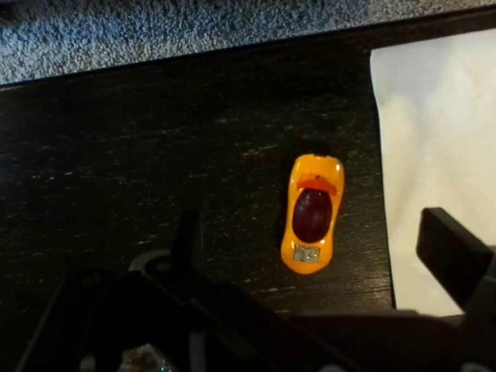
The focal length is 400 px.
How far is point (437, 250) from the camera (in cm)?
14.6
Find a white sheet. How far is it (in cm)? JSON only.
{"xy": [475, 139], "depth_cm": 23.2}
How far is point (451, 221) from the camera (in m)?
0.14
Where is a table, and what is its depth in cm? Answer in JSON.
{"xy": [101, 157], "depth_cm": 25.1}
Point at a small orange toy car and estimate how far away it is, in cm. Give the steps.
Location: (313, 217)
Opposite edges: (305, 274), (319, 155)
Apparent size = √((319 - 305)² + (274 - 155)²) = 120 px
Real size ≈ 7.2 cm
Distance from the camera = focal length · real size / apparent size = 400 · 7.2 / 120 = 24.0 cm
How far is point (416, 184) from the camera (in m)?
0.24
